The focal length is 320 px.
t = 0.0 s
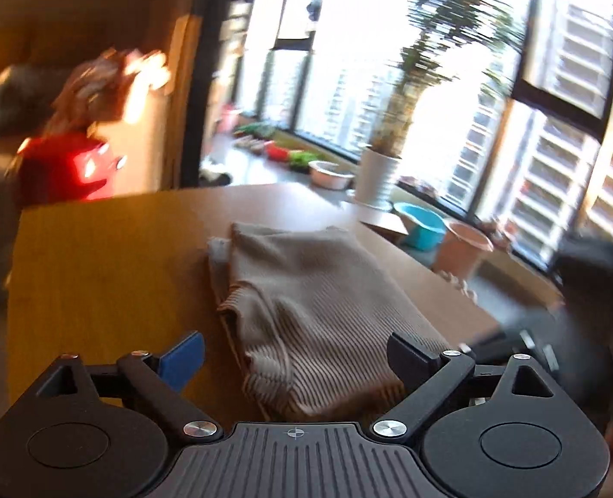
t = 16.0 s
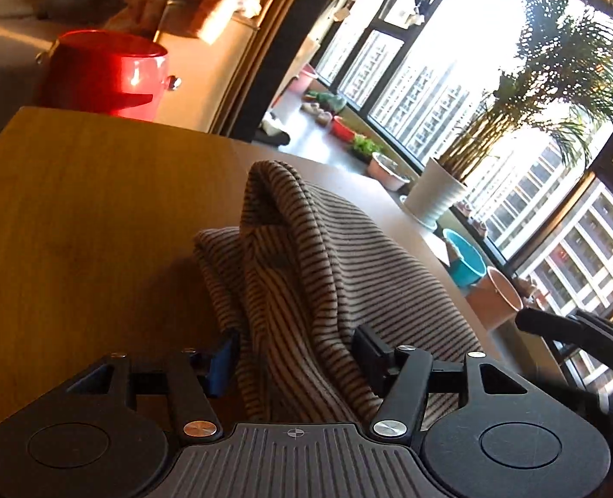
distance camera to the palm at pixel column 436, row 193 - 71 in.
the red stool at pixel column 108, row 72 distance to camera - 14 in.
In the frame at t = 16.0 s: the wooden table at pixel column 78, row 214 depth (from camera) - 7 in.
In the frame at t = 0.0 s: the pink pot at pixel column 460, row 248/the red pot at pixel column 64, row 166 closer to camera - The red pot.
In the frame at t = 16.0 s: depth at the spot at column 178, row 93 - 27 in.
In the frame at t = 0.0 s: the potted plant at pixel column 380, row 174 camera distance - 78 in.
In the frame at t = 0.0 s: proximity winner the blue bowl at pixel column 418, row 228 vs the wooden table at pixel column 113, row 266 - The wooden table.
